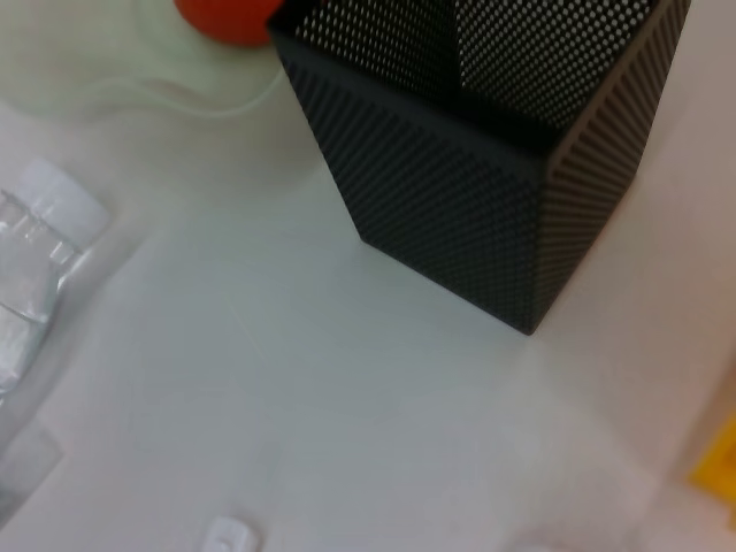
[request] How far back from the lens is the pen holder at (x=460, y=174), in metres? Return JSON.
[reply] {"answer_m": 0.166}
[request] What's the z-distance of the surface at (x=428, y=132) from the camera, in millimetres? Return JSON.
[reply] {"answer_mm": 157}
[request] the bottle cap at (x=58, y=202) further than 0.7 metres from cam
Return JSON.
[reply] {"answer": false}
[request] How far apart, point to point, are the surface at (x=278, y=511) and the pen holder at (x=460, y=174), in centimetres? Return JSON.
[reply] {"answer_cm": 12.8}
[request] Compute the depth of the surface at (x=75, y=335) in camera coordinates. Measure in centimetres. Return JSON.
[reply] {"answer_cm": 26.5}
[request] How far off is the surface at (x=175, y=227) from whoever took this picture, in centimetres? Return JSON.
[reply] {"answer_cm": 27.6}
